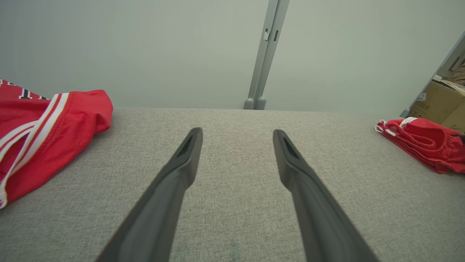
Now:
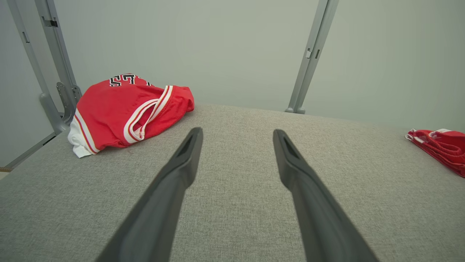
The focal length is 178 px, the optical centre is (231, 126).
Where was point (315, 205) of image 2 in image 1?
on the gripper
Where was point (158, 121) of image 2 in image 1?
[40, 162]
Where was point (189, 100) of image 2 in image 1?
[97, 115]
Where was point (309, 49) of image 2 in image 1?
[267, 30]
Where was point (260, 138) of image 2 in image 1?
[215, 163]
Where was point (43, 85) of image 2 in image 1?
out of view
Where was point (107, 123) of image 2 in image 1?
out of view
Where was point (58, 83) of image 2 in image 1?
out of view
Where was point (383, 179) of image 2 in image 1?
[371, 200]
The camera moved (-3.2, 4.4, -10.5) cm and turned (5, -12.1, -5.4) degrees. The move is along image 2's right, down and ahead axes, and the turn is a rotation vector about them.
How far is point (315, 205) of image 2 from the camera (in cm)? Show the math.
Match in image 1: it moves with the camera, so can't triangulate
Estimated depth ≈ 6.7 cm
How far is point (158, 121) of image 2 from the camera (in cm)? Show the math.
Match in image 1: (40, 162)
Lens distortion: too large to triangulate
Estimated depth ≈ 31.4 cm
